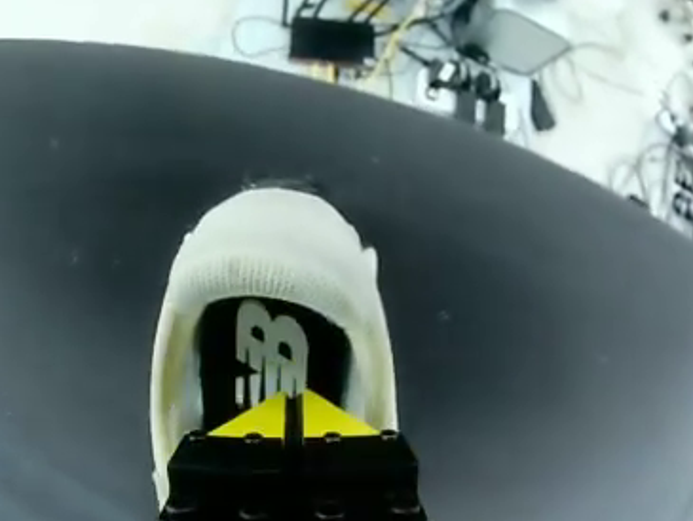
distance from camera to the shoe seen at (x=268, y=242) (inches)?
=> 3.9 in
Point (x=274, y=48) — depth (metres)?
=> 0.830 m
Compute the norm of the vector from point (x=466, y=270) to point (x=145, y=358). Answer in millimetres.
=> 173 mm
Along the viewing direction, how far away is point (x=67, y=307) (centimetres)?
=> 17.2 cm
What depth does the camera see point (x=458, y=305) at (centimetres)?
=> 21.0 cm
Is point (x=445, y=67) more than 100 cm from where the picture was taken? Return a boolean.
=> false
